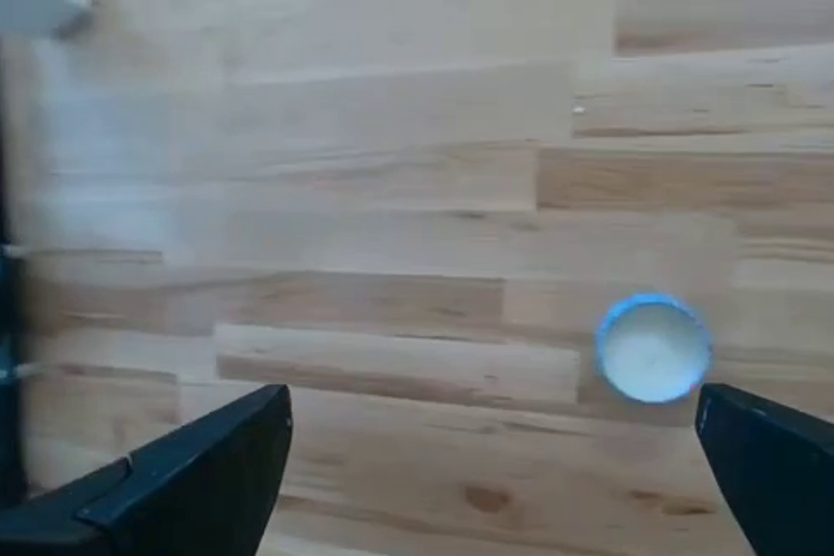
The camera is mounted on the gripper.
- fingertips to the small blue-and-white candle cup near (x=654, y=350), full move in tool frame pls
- 10.5cm to the right, 7.9cm down, 19.4cm forward.
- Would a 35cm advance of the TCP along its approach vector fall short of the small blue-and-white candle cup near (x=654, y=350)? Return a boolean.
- False
